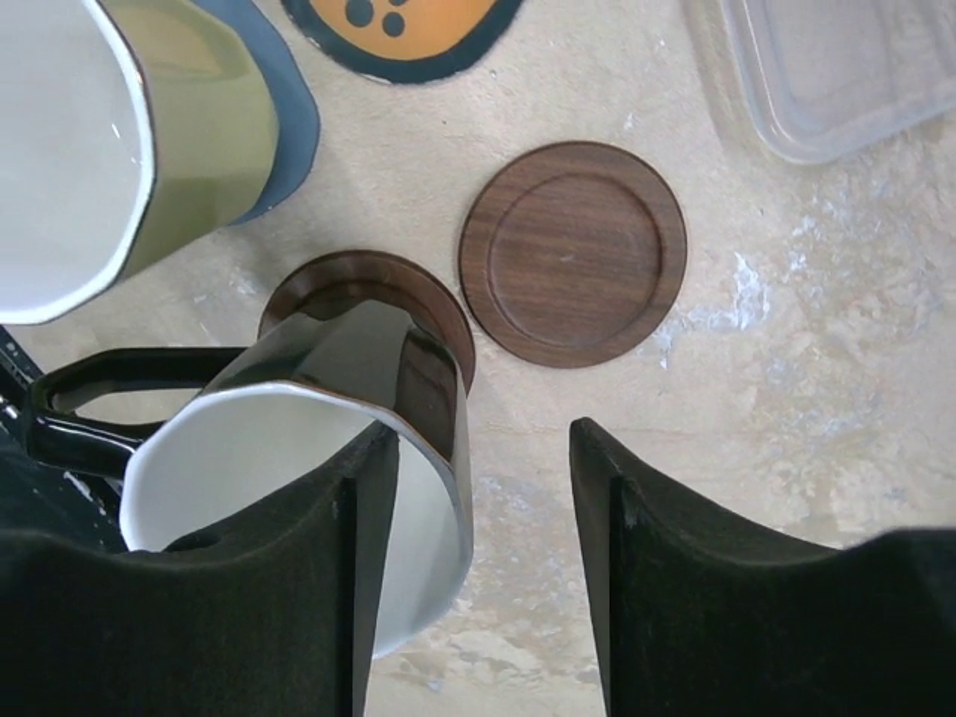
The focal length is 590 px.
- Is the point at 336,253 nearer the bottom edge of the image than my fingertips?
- No
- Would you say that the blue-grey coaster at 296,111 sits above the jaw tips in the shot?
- Yes
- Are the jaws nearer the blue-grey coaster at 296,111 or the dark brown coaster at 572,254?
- The dark brown coaster
